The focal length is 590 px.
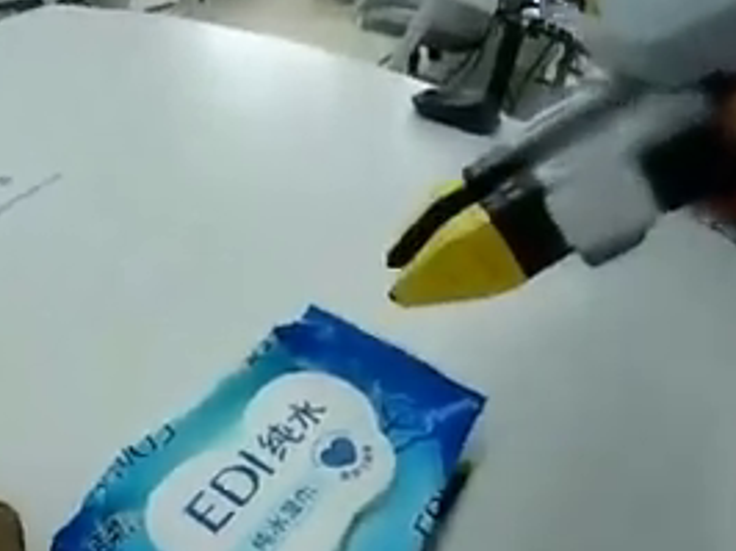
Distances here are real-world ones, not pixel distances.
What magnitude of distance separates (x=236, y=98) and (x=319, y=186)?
0.628 feet

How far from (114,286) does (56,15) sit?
777 mm

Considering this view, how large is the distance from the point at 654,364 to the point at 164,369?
0.33m

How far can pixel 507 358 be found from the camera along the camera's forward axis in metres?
0.35

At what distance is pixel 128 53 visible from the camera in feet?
2.19

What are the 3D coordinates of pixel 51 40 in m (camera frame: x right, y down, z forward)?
(-0.428, -0.371, 0.715)

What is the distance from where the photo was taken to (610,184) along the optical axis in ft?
0.57

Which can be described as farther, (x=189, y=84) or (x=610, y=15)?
(x=189, y=84)

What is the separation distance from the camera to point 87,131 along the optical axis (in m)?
0.48

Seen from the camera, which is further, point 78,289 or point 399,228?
point 399,228

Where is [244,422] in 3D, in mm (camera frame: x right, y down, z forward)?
(-51, 61, 234)

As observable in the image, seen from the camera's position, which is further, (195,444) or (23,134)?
(23,134)

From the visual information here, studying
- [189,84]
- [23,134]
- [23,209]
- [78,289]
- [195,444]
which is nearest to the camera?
[195,444]

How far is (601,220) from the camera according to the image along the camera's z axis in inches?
6.92

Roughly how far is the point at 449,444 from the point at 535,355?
138 mm

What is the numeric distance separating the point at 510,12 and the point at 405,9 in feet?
4.83

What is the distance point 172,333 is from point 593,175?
23.3cm

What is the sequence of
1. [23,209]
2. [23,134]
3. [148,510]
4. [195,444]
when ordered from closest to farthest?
[148,510], [195,444], [23,209], [23,134]

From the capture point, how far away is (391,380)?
0.876ft

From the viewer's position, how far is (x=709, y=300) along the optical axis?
481mm

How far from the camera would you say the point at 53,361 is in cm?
27.7

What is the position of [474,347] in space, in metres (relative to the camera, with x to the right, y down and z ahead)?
(0.065, 0.041, 0.349)

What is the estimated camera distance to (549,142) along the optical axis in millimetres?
220
